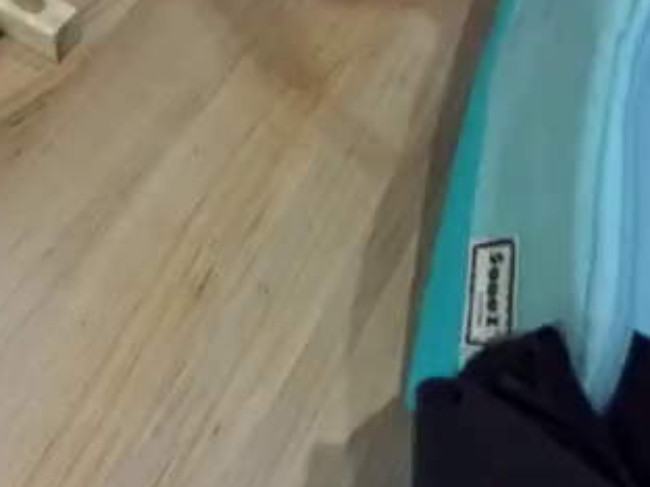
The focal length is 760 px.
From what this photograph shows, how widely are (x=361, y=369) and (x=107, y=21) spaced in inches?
6.43

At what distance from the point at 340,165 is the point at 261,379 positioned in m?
0.089

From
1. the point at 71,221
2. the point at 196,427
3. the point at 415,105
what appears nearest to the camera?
the point at 196,427

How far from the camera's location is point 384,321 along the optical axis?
265 mm

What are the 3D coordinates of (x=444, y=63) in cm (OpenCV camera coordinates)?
(5.1, -7.6, 32.1)

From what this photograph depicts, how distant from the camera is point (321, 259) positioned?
0.893 feet

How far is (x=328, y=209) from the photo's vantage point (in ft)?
0.923

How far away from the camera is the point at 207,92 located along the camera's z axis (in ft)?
0.969

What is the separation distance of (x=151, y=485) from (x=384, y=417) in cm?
7.6

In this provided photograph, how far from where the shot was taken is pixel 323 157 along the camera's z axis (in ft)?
0.955

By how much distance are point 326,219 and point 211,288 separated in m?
0.049

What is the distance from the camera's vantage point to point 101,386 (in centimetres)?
24.1

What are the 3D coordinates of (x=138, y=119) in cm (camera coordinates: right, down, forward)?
(-6.6, -4.4, 28.5)

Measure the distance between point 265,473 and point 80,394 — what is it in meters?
0.062

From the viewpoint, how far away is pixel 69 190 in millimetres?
269

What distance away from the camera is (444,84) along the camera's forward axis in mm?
316

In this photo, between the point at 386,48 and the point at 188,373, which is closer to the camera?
the point at 188,373

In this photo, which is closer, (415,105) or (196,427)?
(196,427)

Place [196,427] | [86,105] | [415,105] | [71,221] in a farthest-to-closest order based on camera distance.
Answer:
1. [415,105]
2. [86,105]
3. [71,221]
4. [196,427]

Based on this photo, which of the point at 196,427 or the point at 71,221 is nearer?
the point at 196,427

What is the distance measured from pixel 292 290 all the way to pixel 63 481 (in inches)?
3.65

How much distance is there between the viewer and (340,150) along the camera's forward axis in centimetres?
29.4

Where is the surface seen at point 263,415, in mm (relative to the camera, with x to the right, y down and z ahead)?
(-20, 55, 244)
